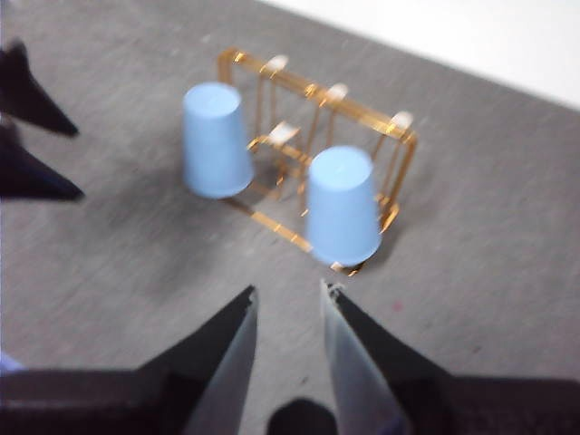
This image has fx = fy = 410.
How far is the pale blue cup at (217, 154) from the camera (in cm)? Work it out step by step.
True size ≈ 12.4 cm
Edge pixels: (216, 82), (219, 197)
Size in the image = √((219 − 216)² + (197 − 82)²) = 115 px
Depth = focal length × true size / size in the image = 410 × 12.4 / 115 = 44.2 cm
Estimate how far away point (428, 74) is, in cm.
72.3
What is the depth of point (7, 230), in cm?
47.0
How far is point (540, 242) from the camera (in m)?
0.520
